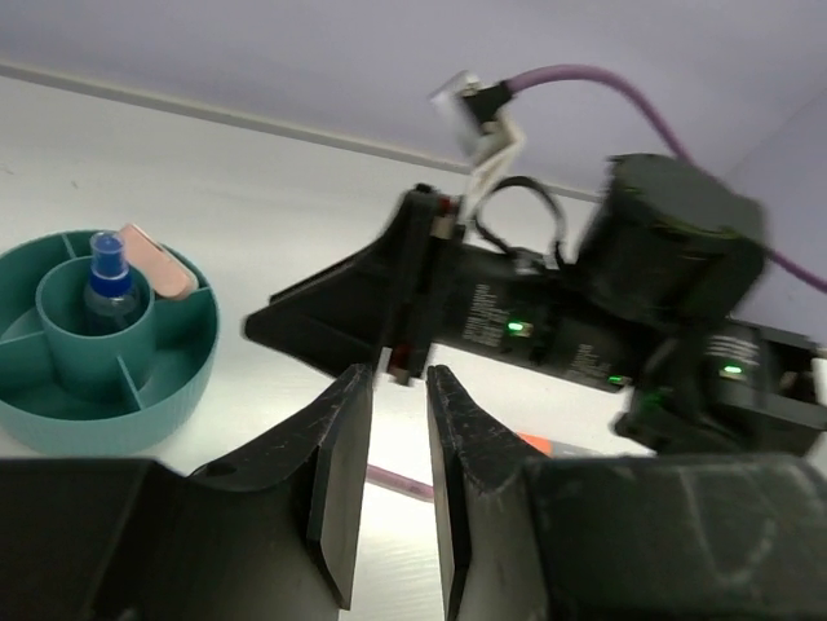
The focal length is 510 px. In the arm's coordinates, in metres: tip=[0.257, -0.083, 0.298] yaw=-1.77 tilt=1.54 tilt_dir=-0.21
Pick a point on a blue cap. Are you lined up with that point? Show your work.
Blue cap: at (110, 278)
Where the gripper would land, going straight down: (256, 563)
Gap right in the picture ≈ -0.125 m
Gap up in the picture ≈ 0.119 m
Picture right, in the arm's axes = (cos(yaw), sin(yaw)) = (cos(-1.77), sin(-1.77)) = (-0.198, -0.980)
Picture up, in the arm's axes = (-sin(yaw), cos(yaw)) = (0.980, -0.198)
Move = gap right × picture right + gap up × picture up = -0.125 × (-0.198, -0.980) + 0.119 × (0.980, -0.198) = (0.141, 0.099) m
Goal = tip + move = (0.257, -0.083) + (0.141, 0.099) = (0.398, 0.016) m
Length of the move = √(0.141² + 0.099²) = 0.172 m
Lined up (within 0.02 m)? 0.172 ≥ 0.02, so no
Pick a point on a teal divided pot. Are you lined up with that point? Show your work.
Teal divided pot: at (82, 393)
Where the gripper would land, going straight down: (256, 563)
Gap right in the picture ≈ -0.140 m
Gap up in the picture ≈ 0.090 m
Picture right, in the arm's axes = (cos(yaw), sin(yaw)) = (cos(-1.77), sin(-1.77)) = (-0.198, -0.980)
Picture up, in the arm's axes = (-sin(yaw), cos(yaw)) = (0.980, -0.198)
Move = gap right × picture right + gap up × picture up = -0.140 × (-0.198, -0.980) + 0.090 × (0.980, -0.198) = (0.116, 0.119) m
Goal = tip + move = (0.257, -0.083) + (0.116, 0.119) = (0.373, 0.036) m
Length of the move = √(0.116² + 0.119²) = 0.166 m
Lined up (within 0.02 m)? 0.166 ≥ 0.02, so no
